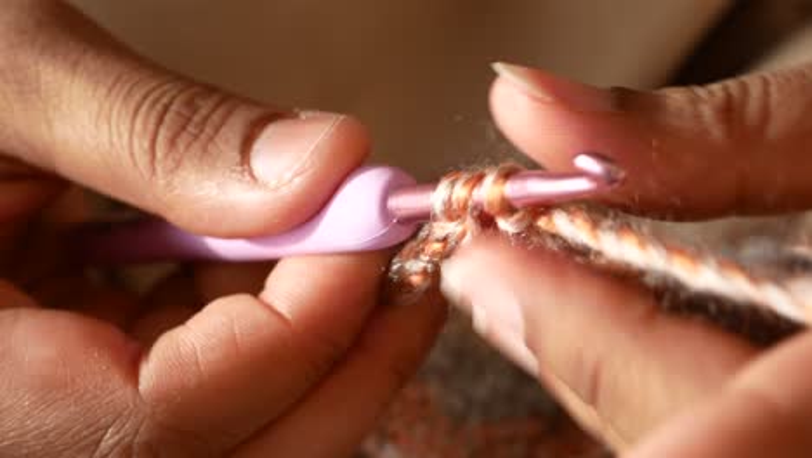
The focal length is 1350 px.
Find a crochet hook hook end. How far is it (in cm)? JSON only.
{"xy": [524, 188], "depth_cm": 22.3}
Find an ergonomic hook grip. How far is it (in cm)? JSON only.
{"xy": [311, 236], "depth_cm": 25.6}
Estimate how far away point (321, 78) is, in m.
0.337
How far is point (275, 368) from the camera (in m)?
0.257
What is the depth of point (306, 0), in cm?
32.4
